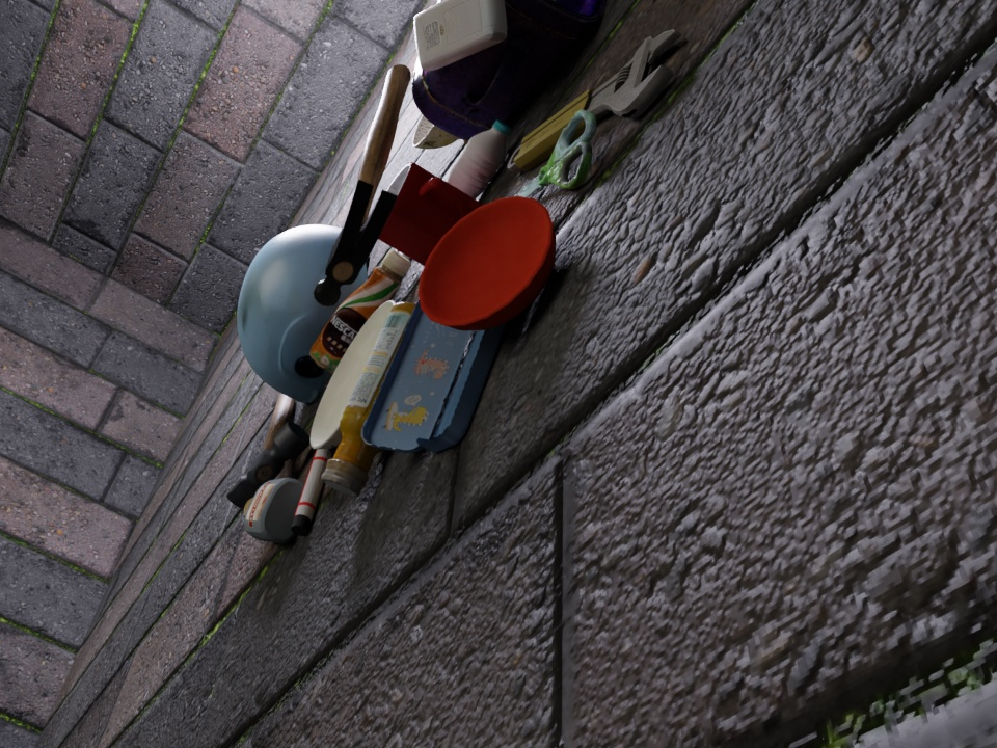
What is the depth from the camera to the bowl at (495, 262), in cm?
74.4
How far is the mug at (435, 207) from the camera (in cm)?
96.7
